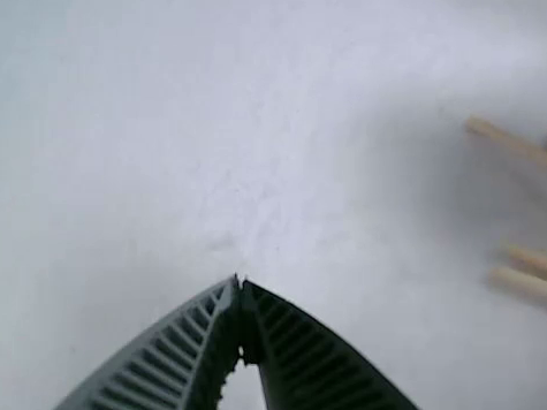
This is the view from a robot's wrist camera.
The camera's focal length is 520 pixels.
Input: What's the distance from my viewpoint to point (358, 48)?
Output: Point (358, 48) sits about 24.5 centimetres away.
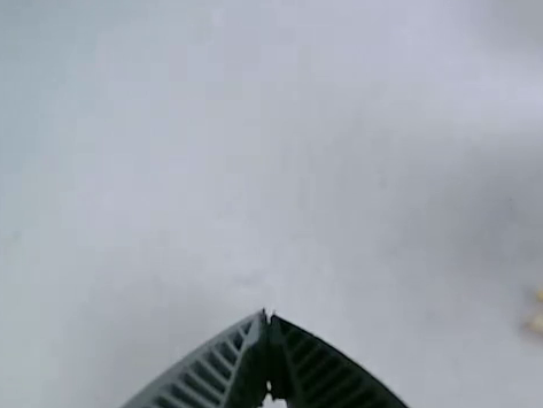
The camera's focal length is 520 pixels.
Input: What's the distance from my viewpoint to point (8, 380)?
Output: Point (8, 380) sits about 21.3 centimetres away.
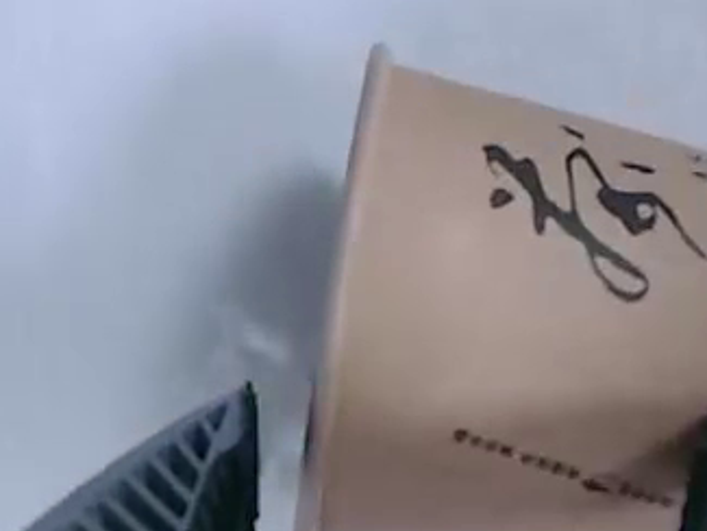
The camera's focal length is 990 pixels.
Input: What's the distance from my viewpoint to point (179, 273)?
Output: Point (179, 273) sits about 16.5 centimetres away.
